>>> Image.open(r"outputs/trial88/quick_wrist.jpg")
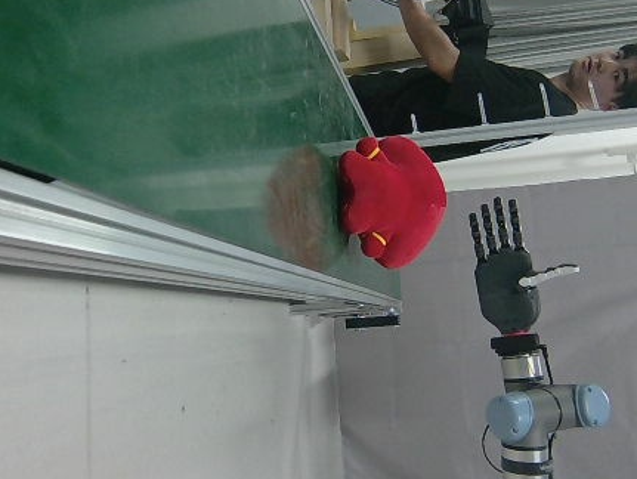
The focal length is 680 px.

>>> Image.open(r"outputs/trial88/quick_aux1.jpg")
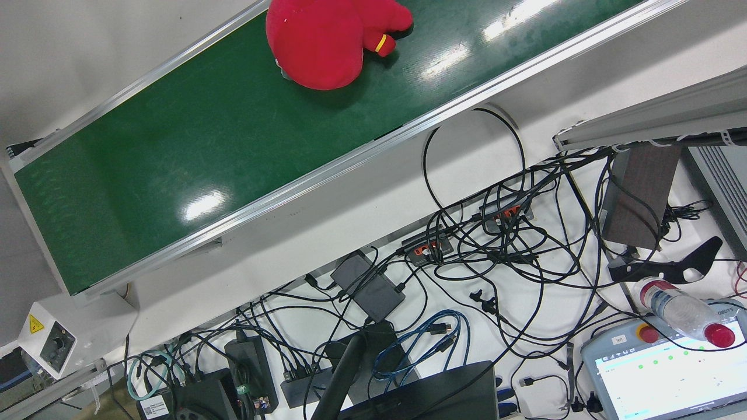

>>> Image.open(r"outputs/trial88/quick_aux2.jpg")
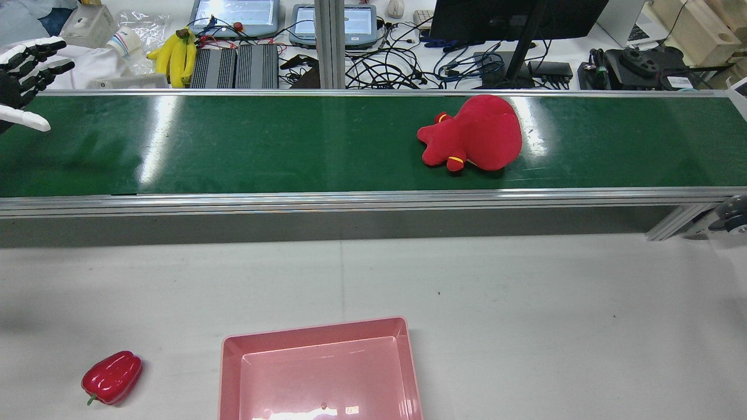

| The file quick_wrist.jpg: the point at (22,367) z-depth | 0.50 m |
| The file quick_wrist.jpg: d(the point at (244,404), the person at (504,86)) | 1.27 m |
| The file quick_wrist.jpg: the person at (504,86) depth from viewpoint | 1.89 m |
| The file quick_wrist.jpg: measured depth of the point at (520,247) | 1.37 m |
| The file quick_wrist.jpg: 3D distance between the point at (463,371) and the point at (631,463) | 0.41 m |
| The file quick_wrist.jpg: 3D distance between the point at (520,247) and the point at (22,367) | 1.07 m |
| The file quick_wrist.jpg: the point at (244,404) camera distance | 1.00 m |
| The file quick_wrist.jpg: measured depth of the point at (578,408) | 1.21 m |
